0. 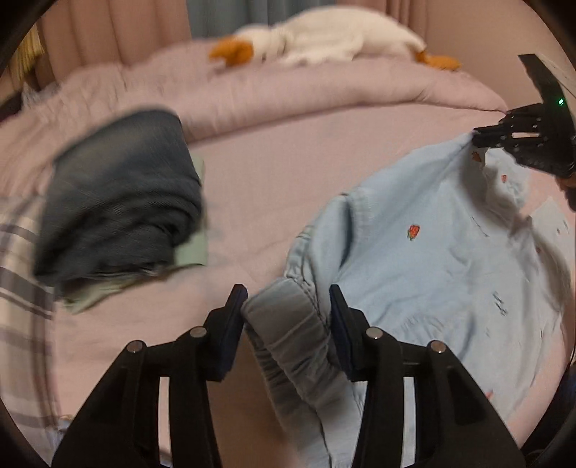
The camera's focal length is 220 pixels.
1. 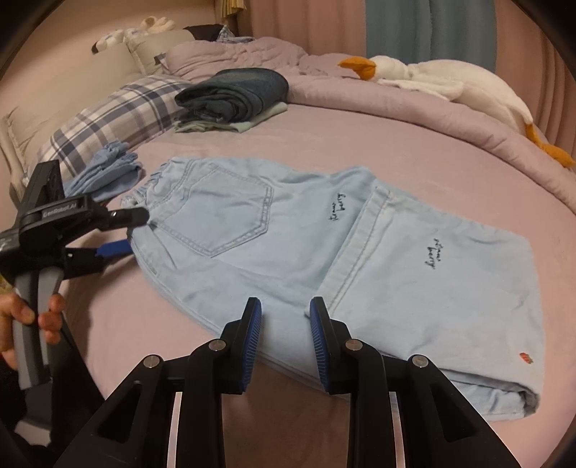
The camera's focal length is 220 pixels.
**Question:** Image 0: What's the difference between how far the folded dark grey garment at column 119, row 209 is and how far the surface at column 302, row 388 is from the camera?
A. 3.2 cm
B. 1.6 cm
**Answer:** A

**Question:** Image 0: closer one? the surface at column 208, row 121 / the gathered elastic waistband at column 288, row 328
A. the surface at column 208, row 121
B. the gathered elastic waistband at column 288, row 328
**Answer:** B

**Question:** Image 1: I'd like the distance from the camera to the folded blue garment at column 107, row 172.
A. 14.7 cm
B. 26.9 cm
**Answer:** B

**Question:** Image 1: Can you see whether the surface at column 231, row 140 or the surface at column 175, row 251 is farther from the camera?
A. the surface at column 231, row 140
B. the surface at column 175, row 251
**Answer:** A

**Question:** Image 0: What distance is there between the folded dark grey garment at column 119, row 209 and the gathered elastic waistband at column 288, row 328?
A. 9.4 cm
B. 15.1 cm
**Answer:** B

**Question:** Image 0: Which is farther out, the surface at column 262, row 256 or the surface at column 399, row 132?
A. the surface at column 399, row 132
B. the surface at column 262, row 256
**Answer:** A

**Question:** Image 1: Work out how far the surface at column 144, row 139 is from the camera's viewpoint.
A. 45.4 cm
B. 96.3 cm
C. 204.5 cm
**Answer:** A

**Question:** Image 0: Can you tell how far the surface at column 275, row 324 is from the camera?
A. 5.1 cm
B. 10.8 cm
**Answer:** B

